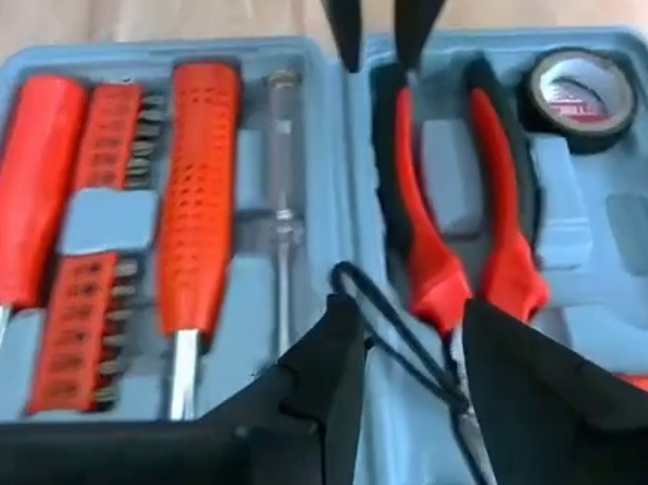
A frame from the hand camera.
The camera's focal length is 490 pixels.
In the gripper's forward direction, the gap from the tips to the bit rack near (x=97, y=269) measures 1.7 in.
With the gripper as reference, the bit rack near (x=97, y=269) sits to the left.
